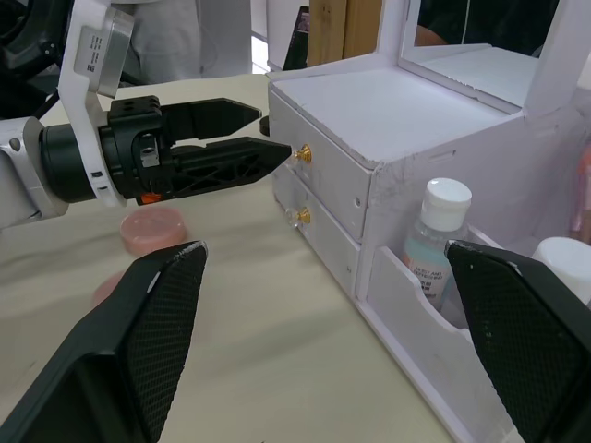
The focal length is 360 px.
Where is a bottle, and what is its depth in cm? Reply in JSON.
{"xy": [438, 225], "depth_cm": 18.7}
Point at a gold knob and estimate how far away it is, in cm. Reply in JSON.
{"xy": [305, 154], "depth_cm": 25.9}
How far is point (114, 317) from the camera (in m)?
0.062
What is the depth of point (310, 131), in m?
0.251
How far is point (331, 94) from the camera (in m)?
0.282
